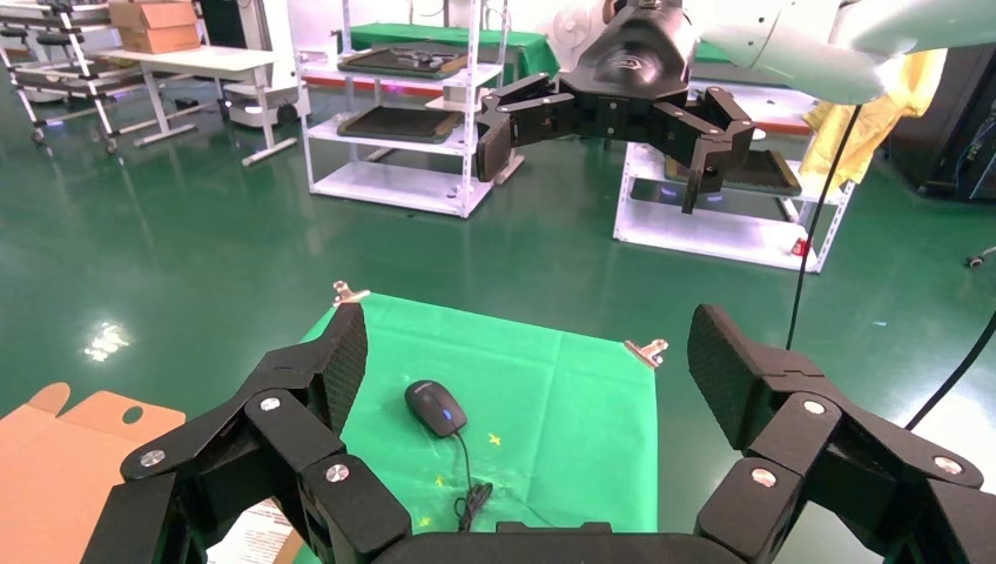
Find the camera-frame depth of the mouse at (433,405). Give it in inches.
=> 27.5 inches.
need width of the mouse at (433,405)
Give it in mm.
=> 55 millimetres.
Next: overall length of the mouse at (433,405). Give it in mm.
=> 92 millimetres.
